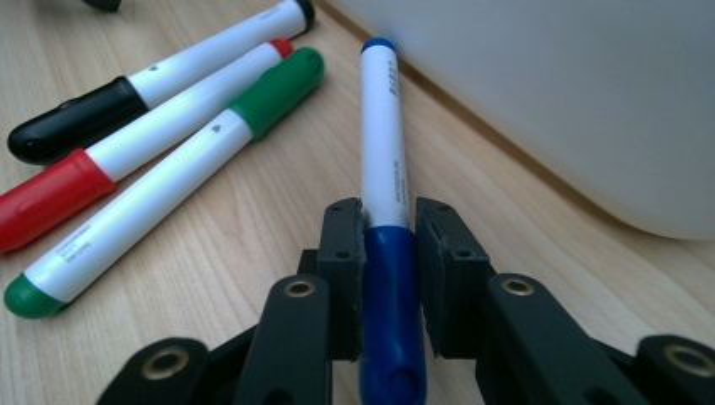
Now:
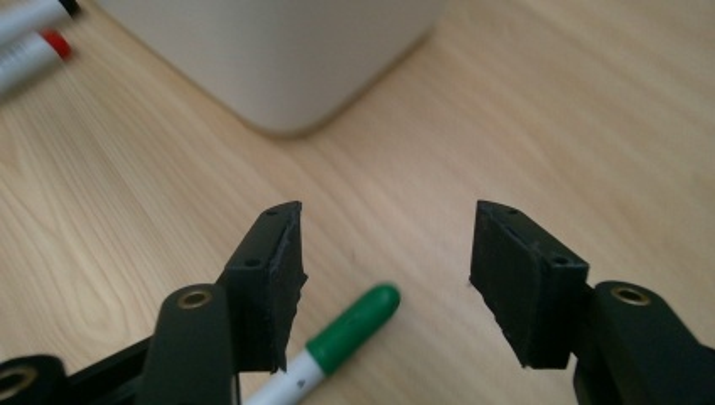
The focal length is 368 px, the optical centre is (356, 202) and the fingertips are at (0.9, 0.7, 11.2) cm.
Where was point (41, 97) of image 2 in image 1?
[279, 152]
